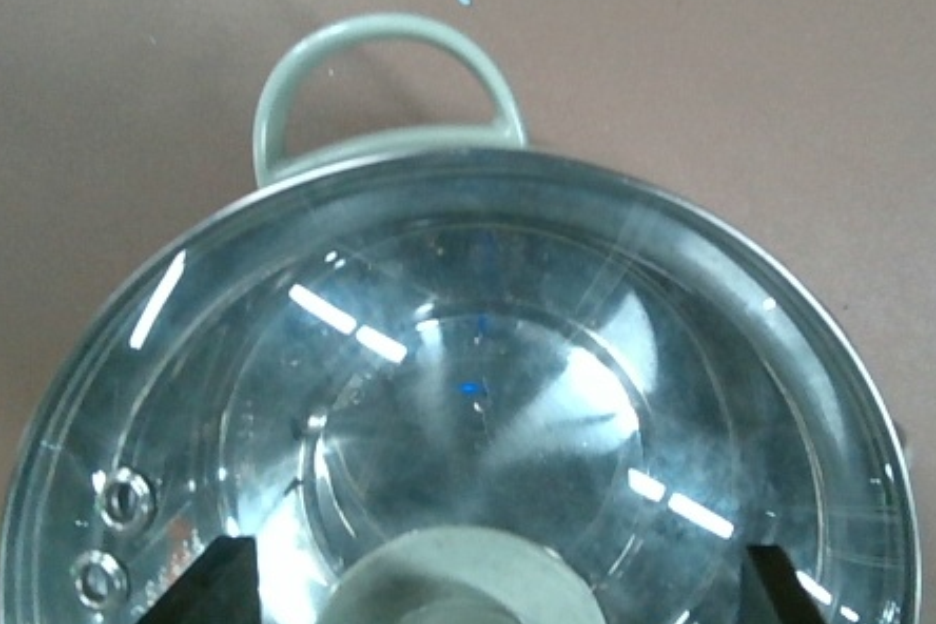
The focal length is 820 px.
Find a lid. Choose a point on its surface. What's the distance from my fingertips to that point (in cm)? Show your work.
Where the fingertips would meet: pixel (501, 587), depth ≈ 16.4 cm
Lid: pixel (511, 342), depth ≈ 30.7 cm
Ahead = object depth - fingertip depth = 30.7 - 16.4 = 14.3 cm
Right of the fingertips ≈ -0.5 cm
Down from the fingertips ≈ -3.8 cm
Total distance = √(ahead² + right² + down²) = √(14.3² + (-0.5)² + (-3.8)²) = 14.8 cm
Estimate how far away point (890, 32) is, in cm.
33.7
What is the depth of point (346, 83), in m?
0.326
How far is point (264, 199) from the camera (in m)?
0.197
